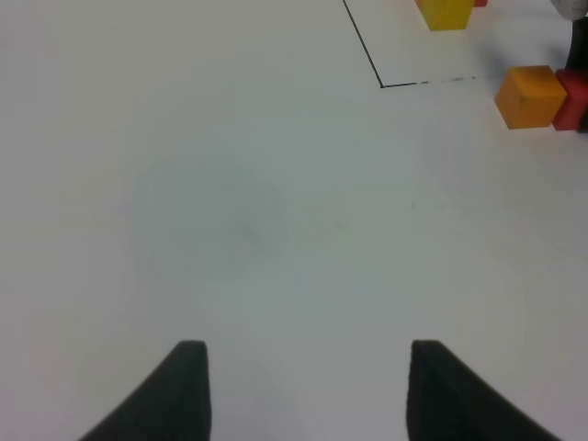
What depth does the camera see the orange cube at pixel 530,96 at in cm? Roughly is fine. Number only.

49

Is the gap between the camera and pixel 120,304 smaller than 70 cm? Write 1 for yes and 0 for no.

1

What's the distance to the red cube at pixel 571,100 from the camera position in cm? Roughly is fine. Number only.

50

How far does pixel 330,224 lie from the point of view of this shot in cm? Roughly is fine. Number only.

44

What distance separates the orange cube at pixel 530,96 from the red cube at pixel 571,100 in cm? Roughly is fine. Number only.

4

